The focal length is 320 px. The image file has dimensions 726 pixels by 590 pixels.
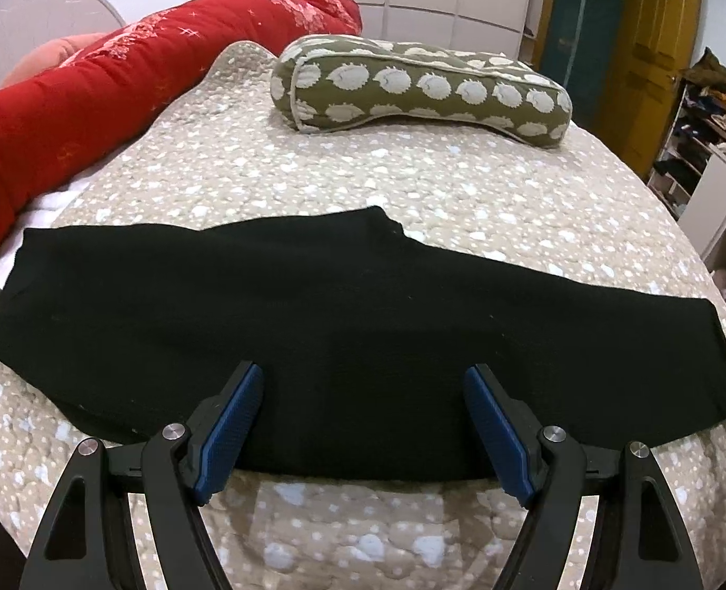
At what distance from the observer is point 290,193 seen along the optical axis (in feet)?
0.83

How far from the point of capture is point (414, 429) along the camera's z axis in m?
0.12

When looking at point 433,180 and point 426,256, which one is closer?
point 426,256

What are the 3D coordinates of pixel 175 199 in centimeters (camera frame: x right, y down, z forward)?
(-16.6, -8.4, 24.4)

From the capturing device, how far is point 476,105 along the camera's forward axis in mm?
332

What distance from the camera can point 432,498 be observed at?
0.12 meters

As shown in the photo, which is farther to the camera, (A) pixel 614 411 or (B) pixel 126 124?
(B) pixel 126 124

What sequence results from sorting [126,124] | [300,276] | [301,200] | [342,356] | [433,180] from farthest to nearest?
[126,124], [433,180], [301,200], [300,276], [342,356]

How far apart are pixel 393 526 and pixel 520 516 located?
5.9cm

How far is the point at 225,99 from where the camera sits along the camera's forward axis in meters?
0.41

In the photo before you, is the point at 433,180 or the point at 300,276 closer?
the point at 300,276

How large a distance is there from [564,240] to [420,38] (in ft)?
6.50

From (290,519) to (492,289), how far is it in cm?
14.3

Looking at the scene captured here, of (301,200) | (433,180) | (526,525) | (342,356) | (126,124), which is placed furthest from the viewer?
(126,124)

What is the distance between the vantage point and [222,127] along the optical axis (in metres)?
0.37

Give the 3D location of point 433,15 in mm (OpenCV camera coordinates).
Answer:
(423, -1664, 1363)

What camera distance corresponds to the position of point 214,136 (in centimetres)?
34.5

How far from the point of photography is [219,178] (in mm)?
271

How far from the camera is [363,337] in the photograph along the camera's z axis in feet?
0.45

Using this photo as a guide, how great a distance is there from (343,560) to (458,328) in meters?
0.11

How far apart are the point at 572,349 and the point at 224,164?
13.14 inches

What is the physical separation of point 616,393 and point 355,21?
4.559 ft

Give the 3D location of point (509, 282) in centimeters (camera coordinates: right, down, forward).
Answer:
(7.8, -0.6, 16.1)
